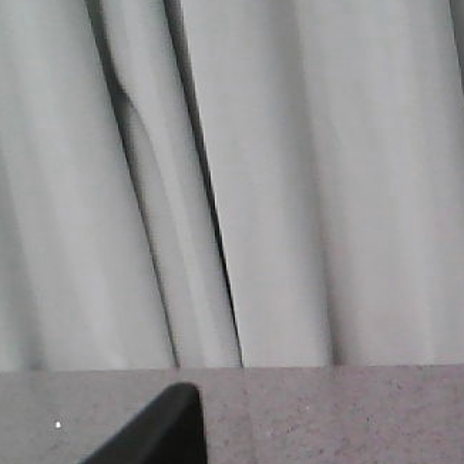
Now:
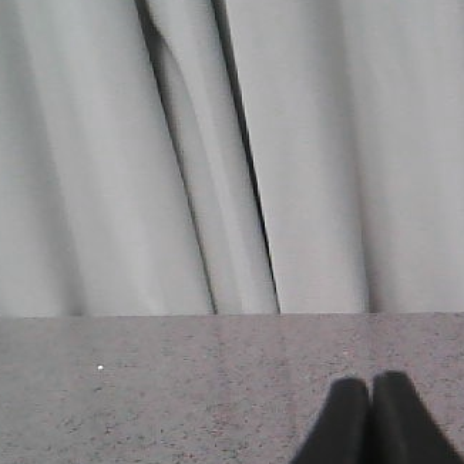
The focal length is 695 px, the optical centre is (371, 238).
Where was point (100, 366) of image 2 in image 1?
[58, 423]
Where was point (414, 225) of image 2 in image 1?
[377, 278]
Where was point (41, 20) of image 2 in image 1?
[8, 76]
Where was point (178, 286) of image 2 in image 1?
[140, 339]
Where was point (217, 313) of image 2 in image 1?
[179, 367]
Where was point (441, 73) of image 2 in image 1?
[402, 132]
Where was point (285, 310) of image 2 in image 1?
[248, 364]
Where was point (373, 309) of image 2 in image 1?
[337, 361]
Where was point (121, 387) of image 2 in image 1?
[79, 445]
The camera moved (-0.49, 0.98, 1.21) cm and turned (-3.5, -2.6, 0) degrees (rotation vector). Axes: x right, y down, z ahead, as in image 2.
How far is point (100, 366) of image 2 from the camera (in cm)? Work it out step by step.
In image 1: (58, 423)
Lens distortion: small
With the camera's turn undone = (58, 423) rotated by (3.5, 2.6, 0) degrees = (99, 375)
Shift in y = 375 - 366 = 9 px, too small to triangulate
Depth by eye: about 64.8 cm
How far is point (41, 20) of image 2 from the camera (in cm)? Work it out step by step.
In image 1: (8, 76)
Lens distortion: too large to triangulate
Depth by eye: about 70.0 cm
